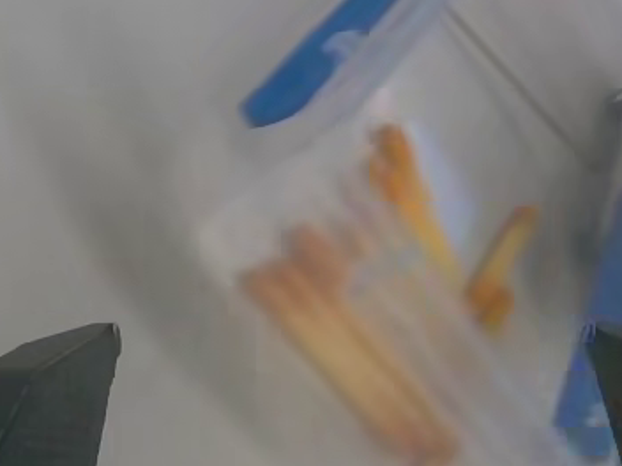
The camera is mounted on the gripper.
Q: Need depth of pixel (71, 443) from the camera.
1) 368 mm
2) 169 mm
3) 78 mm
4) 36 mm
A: 3
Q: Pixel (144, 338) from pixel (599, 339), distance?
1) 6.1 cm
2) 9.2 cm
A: 2
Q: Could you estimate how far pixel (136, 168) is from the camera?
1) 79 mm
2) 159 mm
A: 2
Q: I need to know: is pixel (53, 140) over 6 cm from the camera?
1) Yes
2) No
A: 1
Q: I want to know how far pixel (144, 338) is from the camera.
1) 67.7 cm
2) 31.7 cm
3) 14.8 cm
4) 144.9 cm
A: 3
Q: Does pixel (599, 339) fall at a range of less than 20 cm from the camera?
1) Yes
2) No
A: 1
